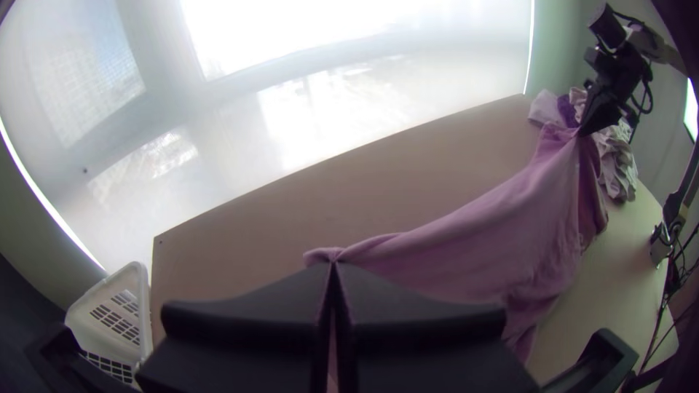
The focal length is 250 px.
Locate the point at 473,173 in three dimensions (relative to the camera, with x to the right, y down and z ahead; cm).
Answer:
(27.3, -5.3, 42.7)

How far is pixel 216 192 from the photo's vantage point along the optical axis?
61.0 centimetres

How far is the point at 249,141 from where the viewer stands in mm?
569

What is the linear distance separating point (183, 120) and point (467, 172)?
0.602 m

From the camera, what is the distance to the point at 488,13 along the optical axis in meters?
0.555

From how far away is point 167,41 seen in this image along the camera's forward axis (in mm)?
345

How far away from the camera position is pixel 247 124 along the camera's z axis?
0.542 meters

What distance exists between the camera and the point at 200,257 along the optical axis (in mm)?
390

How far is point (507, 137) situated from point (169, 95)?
0.784 metres

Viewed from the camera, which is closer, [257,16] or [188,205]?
[257,16]

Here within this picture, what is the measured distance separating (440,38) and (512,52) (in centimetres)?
46.7

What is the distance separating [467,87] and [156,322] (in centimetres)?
106.2

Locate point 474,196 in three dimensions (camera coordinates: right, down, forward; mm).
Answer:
(248, -9, 389)

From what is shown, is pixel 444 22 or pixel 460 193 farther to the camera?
pixel 444 22

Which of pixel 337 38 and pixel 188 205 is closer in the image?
pixel 337 38

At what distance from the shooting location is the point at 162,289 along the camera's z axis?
0.350 m

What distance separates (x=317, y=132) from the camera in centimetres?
63.1
